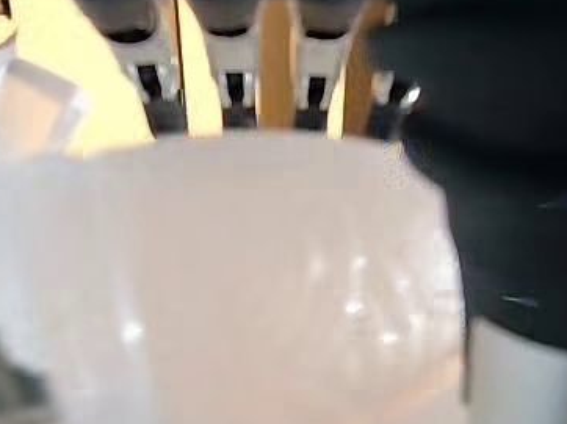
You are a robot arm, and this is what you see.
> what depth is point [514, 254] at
6.5 centimetres
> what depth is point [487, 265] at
6.9 centimetres
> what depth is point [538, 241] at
6.2 centimetres
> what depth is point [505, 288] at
6.8 centimetres
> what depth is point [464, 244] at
7.1 centimetres
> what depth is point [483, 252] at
6.9 centimetres
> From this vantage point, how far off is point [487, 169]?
6.2 centimetres
